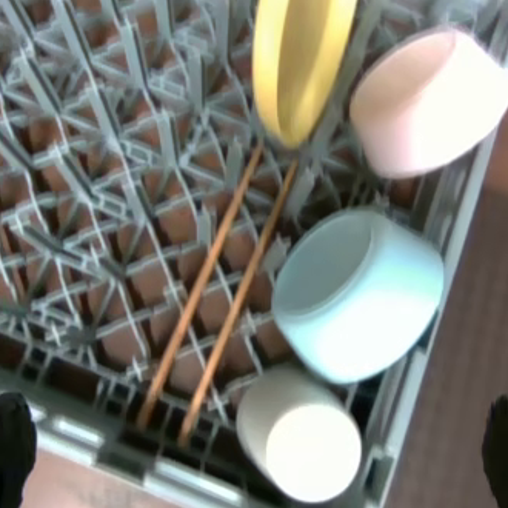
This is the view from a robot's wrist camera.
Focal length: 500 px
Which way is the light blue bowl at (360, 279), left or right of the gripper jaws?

right

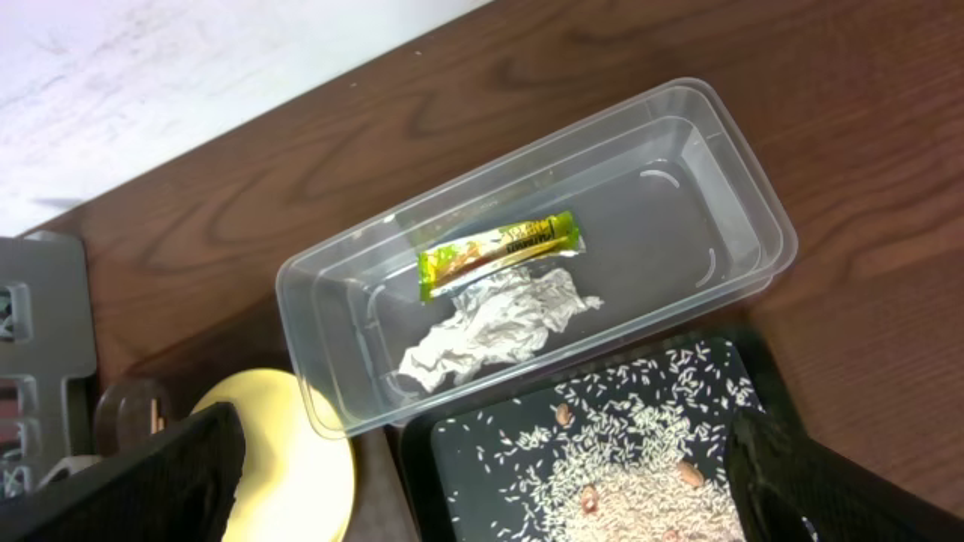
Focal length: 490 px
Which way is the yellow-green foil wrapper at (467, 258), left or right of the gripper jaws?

left

